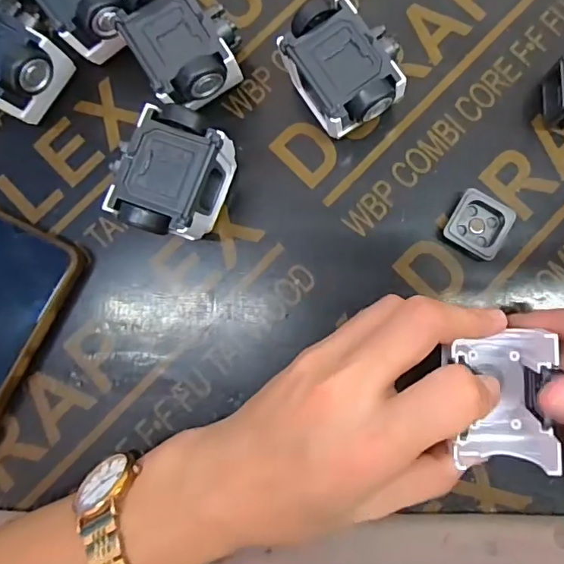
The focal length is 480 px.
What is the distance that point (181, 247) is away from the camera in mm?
276

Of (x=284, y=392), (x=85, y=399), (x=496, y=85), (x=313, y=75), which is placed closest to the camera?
(x=284, y=392)

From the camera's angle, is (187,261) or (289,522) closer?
(289,522)

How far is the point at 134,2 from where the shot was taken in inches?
9.50

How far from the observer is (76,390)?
0.28m

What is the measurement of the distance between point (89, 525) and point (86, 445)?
0.215ft

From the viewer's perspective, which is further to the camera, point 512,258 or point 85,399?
point 85,399

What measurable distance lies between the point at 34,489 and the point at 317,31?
27.8 cm

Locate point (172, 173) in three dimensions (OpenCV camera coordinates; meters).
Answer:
(-0.051, -0.055, 0.239)

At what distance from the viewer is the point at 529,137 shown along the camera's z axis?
0.25m

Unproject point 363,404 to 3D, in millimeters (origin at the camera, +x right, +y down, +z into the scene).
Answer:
(31, 44, 177)

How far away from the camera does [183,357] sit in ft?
0.90

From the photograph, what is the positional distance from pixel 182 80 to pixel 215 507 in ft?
0.63

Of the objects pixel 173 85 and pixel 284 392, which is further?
pixel 173 85

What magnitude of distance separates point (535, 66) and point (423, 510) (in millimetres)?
251

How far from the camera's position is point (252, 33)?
27.5cm

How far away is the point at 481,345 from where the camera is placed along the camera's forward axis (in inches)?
8.76

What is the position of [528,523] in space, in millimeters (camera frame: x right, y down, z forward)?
(125, 119, 237)

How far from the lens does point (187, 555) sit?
211 millimetres

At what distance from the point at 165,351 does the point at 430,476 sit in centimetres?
15.0

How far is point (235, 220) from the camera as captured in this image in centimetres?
27.3

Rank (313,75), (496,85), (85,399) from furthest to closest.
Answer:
1. (85,399)
2. (496,85)
3. (313,75)

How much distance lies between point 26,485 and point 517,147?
321mm
